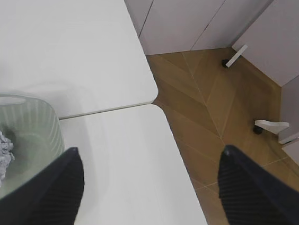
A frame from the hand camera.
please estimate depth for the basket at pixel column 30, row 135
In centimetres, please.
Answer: The camera is 43.1 cm from the basket at pixel column 30, row 135.
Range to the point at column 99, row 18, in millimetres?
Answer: Roughly 588 mm from the viewpoint.
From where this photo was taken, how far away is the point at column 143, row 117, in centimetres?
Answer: It's 51.1 cm away.
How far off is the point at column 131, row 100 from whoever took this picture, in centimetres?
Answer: 52.0 cm.
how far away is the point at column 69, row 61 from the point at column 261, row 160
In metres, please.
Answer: I get 1.196 m.
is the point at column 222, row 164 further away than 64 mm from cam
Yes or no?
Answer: yes
